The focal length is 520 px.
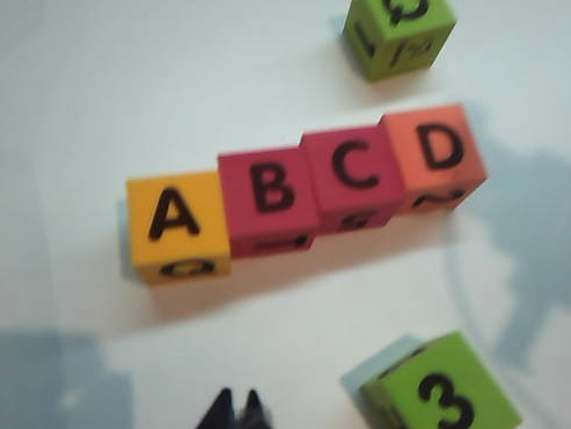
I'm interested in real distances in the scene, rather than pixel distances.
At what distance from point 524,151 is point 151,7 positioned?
0.947 feet

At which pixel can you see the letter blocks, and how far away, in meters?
[308,197], 0.289 meters

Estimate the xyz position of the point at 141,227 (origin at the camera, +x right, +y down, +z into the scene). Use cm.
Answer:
(-7.5, 0.7, 27.6)

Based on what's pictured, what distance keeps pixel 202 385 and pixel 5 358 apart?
10.9 centimetres

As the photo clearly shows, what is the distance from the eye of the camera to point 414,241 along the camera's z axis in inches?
13.34

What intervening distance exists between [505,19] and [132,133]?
0.30 m

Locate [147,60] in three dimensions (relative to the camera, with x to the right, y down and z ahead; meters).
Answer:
(-0.097, -0.109, 0.370)

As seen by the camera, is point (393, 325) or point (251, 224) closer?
point (251, 224)

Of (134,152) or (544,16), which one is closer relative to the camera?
(134,152)

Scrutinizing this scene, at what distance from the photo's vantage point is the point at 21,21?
372 mm

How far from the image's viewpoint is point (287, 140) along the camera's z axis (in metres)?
0.36

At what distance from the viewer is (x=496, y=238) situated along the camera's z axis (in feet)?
1.13

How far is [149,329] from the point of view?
30.7cm

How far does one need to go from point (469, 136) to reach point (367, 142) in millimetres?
62

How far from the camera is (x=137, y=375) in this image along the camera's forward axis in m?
0.30

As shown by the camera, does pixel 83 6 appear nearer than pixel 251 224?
No

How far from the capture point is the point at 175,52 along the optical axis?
0.37 metres

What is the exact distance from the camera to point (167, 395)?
296 mm
